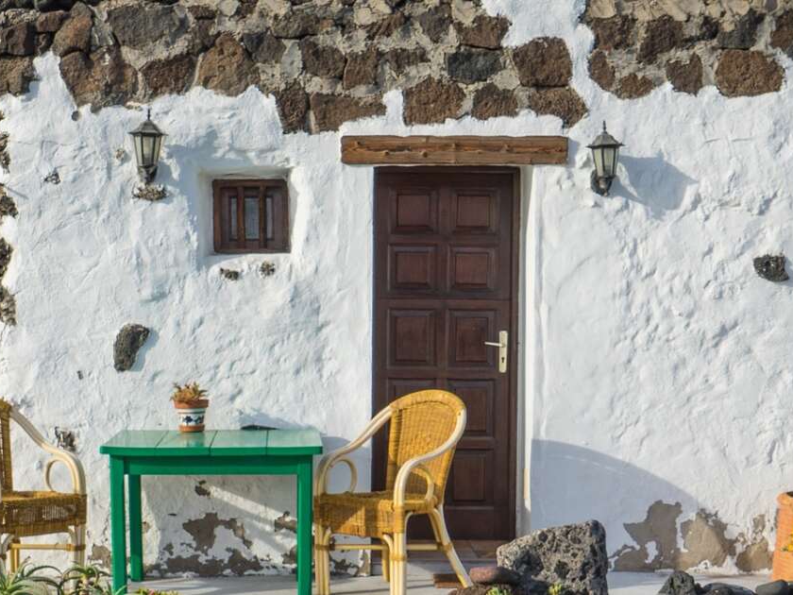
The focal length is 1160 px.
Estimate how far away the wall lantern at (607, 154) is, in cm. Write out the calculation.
Edge pixels: (605, 124), (592, 189)
Real size ≈ 30.7 cm
Apparent size = sqrt((605 - 592)^2 + (189 - 124)^2) = 66 px
Distance = focal length * real size / apparent size = 1160 * 30.7 / 66 = 539.6 cm
